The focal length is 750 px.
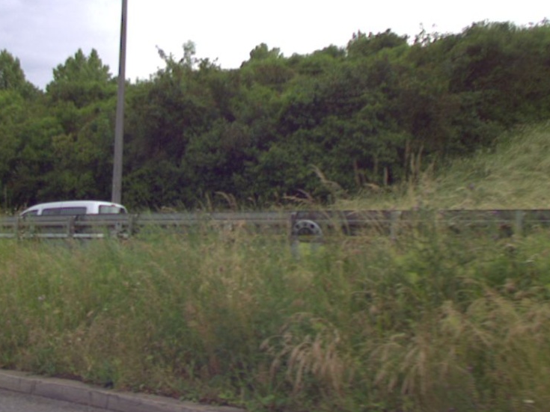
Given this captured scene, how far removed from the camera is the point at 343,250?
26.5 ft

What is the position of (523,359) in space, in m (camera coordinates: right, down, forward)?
(1.77, 1.08, 5.67)

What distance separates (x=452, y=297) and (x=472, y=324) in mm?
480

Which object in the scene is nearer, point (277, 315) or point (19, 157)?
point (277, 315)

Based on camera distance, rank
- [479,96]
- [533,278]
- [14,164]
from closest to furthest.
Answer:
[533,278], [479,96], [14,164]

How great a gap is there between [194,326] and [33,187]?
1066 inches

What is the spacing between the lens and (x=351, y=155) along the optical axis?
89.1 feet

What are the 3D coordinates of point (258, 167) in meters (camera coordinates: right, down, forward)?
(-0.68, -1.39, 28.11)

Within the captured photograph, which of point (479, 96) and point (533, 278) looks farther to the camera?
point (479, 96)

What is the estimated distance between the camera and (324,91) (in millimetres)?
28745

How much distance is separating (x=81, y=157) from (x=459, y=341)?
27401mm

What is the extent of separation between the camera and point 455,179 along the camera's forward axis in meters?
26.4

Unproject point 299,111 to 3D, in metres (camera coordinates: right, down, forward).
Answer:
(0.83, -3.38, 27.98)

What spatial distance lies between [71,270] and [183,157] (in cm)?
2116

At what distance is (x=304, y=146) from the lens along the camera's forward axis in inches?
1101

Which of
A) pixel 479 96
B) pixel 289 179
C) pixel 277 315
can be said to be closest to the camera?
pixel 277 315

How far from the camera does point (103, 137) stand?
30.4 m

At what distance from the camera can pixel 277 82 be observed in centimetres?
3378

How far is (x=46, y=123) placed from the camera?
132 feet

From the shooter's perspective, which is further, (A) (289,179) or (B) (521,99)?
(B) (521,99)

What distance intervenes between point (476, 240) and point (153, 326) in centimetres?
320

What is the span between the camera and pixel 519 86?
29745 mm

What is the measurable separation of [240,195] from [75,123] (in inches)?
393
